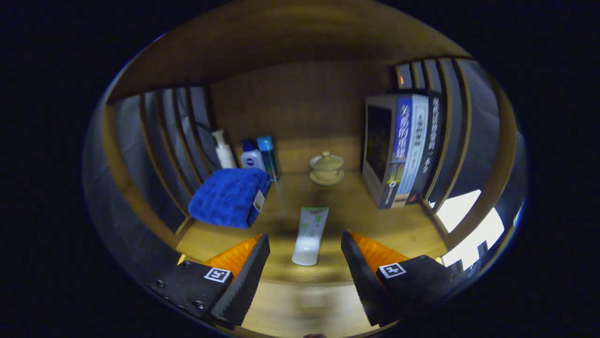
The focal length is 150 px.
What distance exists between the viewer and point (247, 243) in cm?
12.2

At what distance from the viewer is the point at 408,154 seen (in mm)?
223

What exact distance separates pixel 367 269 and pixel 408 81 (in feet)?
1.509

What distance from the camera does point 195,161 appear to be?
1.108ft

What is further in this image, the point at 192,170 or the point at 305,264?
the point at 192,170

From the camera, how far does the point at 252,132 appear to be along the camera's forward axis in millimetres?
432

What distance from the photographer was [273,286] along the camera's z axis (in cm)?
17.5

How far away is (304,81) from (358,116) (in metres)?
0.186

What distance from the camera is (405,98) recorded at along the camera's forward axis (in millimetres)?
170

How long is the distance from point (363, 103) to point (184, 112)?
48.3cm

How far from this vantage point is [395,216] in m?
0.275

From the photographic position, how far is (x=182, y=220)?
27.7cm

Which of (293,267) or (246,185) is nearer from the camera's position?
(293,267)

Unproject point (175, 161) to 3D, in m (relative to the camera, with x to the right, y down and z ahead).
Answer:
(-0.299, -0.037, 0.260)

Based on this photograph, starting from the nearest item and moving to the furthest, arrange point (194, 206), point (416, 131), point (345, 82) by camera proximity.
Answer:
1. point (416, 131)
2. point (194, 206)
3. point (345, 82)

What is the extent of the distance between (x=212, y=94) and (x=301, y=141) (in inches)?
13.60

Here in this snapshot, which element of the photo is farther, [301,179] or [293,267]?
[301,179]

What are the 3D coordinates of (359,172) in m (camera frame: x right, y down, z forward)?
(0.172, -0.010, 0.455)

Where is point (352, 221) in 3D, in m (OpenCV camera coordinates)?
(0.097, 0.107, 0.288)

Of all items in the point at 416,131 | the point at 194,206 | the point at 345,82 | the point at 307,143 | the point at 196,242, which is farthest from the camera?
the point at 307,143

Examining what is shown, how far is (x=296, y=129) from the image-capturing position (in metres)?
0.423

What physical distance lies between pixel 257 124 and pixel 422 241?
52.9 cm

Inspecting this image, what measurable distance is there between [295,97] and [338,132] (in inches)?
6.56
